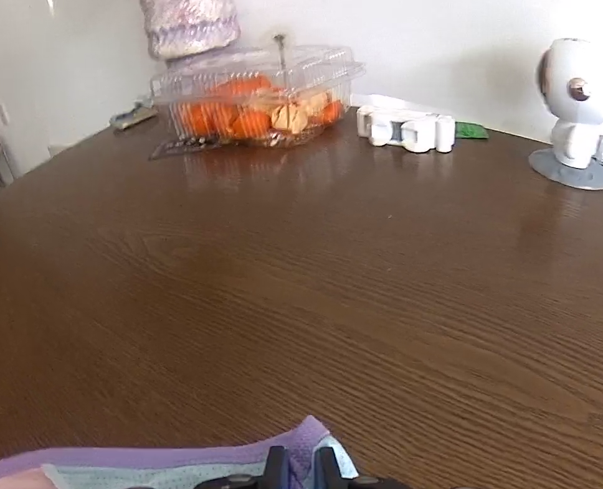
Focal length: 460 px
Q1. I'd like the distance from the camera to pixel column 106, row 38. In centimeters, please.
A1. 88.2 centimeters.

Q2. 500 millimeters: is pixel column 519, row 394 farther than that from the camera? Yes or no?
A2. No.

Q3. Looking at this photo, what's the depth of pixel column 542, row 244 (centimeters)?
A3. 29.9 centimeters.

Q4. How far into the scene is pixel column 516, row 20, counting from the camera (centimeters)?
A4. 42.1 centimeters.

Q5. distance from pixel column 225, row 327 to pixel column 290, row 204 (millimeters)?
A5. 143 millimeters.

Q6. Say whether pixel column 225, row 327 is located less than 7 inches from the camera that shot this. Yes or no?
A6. No.

